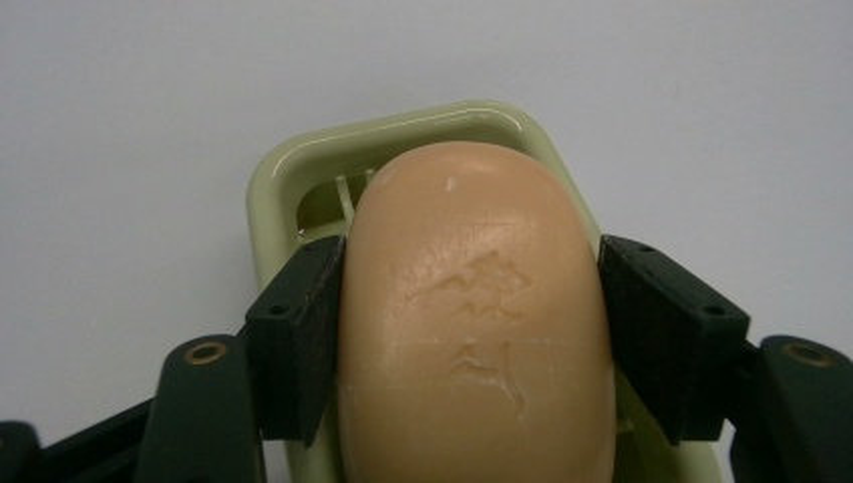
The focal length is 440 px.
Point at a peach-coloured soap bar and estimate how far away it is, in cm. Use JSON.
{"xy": [475, 365], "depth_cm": 7.4}
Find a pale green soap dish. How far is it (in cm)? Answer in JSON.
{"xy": [314, 172], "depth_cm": 12.4}
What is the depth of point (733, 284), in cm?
14.4
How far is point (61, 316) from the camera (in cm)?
12.8
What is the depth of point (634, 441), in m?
0.092
